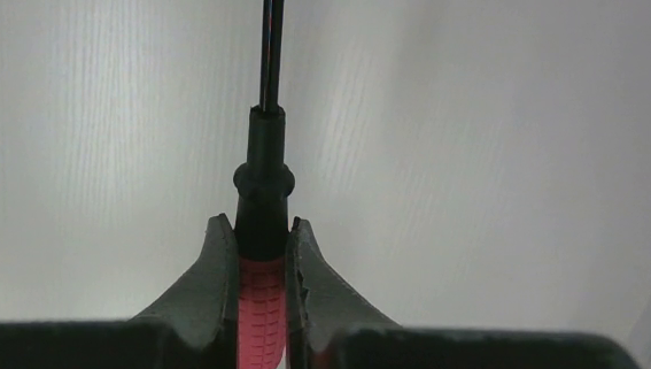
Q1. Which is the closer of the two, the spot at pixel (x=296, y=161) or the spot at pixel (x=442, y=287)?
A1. the spot at pixel (x=296, y=161)

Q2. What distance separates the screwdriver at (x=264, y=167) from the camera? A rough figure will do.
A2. 13 centimetres

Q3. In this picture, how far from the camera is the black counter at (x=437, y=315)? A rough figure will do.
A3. There isn't a black counter in this view.

